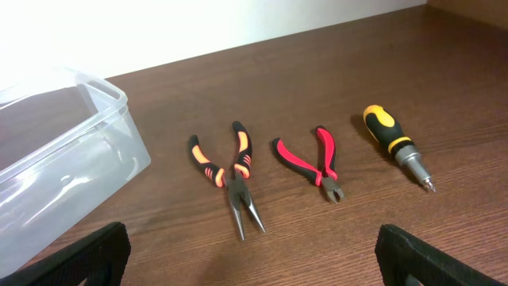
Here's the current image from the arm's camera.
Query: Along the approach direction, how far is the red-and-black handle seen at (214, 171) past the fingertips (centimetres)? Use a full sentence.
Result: Measured along the approach axis, the fingertips are short of the red-and-black handle seen at (214, 171) by 17.3 centimetres.
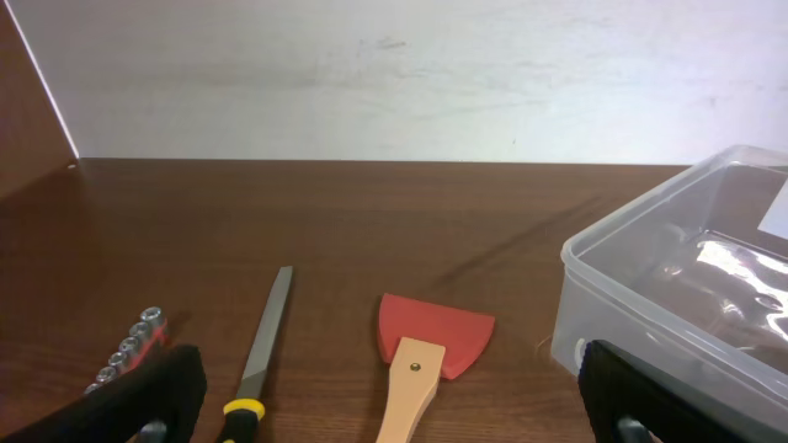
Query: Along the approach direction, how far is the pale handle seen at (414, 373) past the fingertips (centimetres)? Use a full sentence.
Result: Measured along the approach axis, the fingertips are short of the pale handle seen at (414, 373) by 13.1 centimetres.
